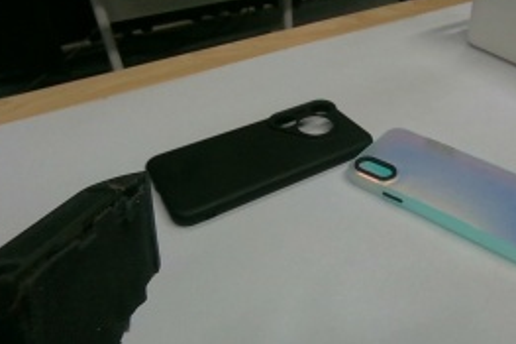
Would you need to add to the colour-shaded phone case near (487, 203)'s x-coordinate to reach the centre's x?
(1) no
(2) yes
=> 1
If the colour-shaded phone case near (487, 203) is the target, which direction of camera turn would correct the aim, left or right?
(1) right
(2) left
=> 1
